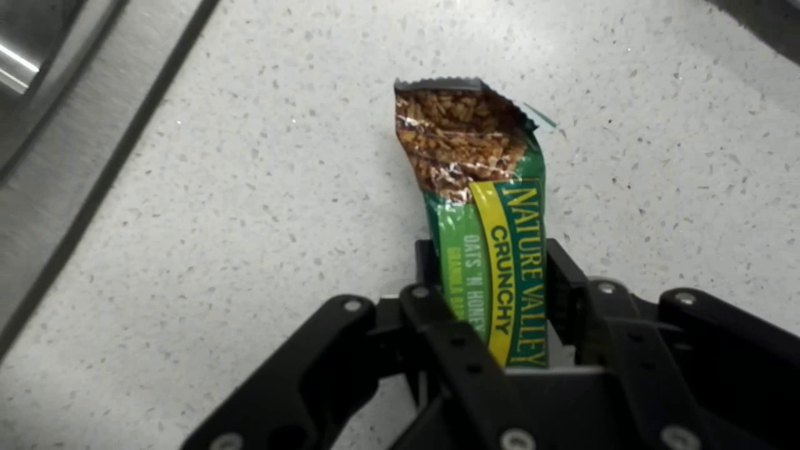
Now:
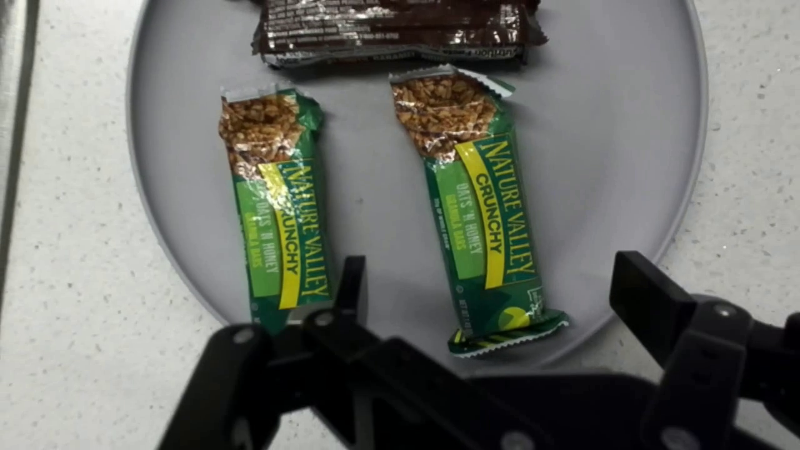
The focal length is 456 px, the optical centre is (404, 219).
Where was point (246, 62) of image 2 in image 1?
out of view
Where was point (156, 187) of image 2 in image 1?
out of view
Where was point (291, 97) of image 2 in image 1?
out of view
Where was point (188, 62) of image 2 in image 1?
out of view
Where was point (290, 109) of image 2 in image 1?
out of view
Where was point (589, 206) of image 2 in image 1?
out of view
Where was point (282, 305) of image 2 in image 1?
out of view
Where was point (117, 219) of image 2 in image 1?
out of view
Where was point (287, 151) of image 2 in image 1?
out of view
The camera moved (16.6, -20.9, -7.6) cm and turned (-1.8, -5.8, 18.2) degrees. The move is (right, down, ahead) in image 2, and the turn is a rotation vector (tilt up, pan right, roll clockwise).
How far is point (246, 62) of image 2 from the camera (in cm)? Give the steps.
Same point in image 1: out of view, so can't triangulate
Estimated depth ≈ 22.6 cm
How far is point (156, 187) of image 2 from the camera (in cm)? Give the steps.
Same point in image 1: out of view, so can't triangulate
Estimated depth ≈ 22.6 cm
